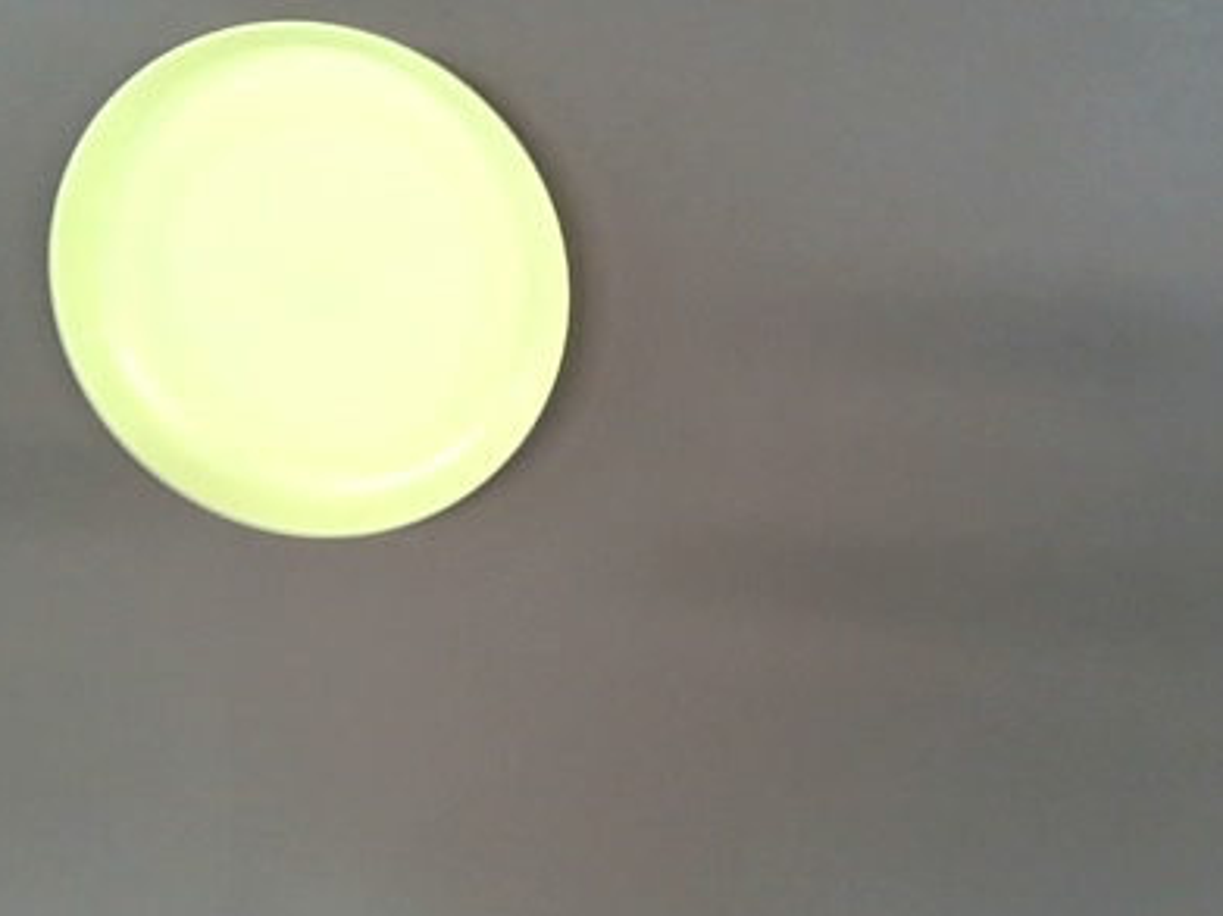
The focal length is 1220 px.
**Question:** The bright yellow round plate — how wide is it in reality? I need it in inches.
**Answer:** 7.3 inches.

